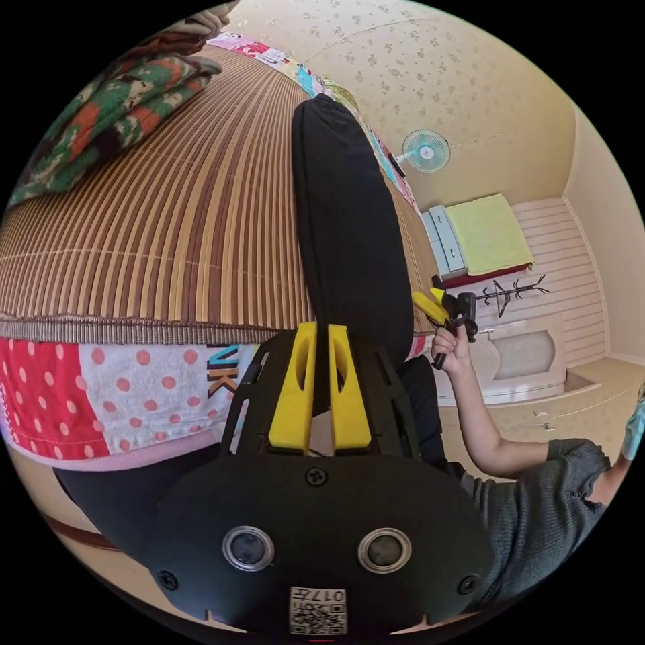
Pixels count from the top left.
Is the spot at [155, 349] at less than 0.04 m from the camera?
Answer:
No
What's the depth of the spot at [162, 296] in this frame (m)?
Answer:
Approx. 0.086 m
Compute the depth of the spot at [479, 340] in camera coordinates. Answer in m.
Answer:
Approx. 1.859 m
